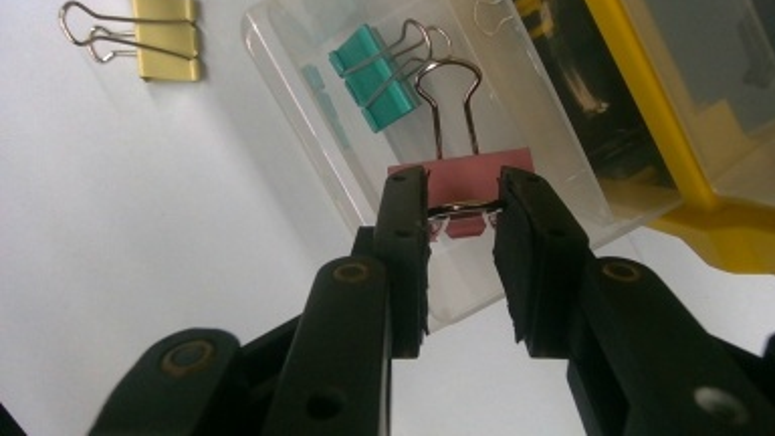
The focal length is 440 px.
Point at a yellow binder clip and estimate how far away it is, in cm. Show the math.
Pixel: (164, 35)
Opposite edges: (65, 33), (196, 33)
Span in the image = 196 - 65 = 131 px
Real span ~ 6.7 cm
Distance = focal length * real span / span in the image = 440 * 6.7 / 131 = 22.5 cm
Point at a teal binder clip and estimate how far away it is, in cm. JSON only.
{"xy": [376, 67], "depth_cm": 19.4}
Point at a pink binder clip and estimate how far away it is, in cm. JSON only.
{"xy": [465, 204], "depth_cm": 10.8}
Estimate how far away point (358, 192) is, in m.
0.139
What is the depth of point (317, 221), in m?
0.241
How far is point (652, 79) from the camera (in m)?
0.122
